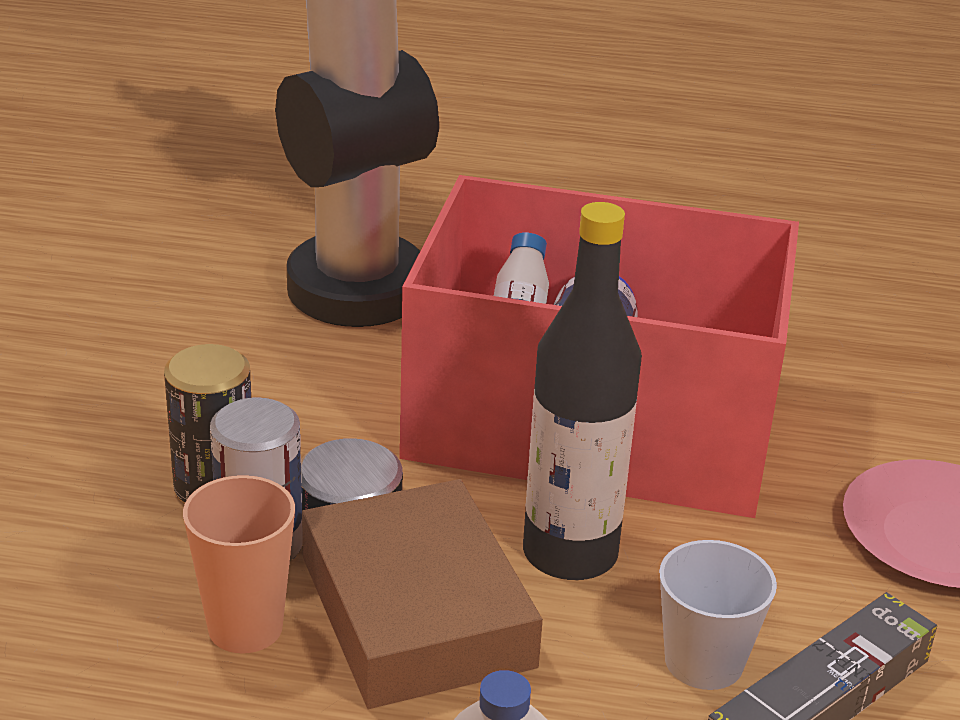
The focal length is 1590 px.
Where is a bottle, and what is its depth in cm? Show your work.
Location: (583, 414)
Edge pixels: (535, 386), (636, 395)
Size in the image = sqrt((636 - 535)^2 + (395 - 386)^2) = 101 px
True size: about 7.4 cm
Depth = focal length * true size / size in the image = 1590 * 7.4 / 101 = 116.5 cm
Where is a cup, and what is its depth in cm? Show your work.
Location: (241, 569)
Edge pixels: (239, 476), (239, 652)
Size in the image = 652 - 476 = 176 px
True size: about 12.7 cm
Depth = focal length * true size / size in the image = 1590 * 12.7 / 176 = 114.7 cm
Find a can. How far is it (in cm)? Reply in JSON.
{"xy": [348, 472], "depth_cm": 127.3}
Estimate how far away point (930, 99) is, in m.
2.017
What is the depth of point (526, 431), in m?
1.305
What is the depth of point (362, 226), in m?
1.485
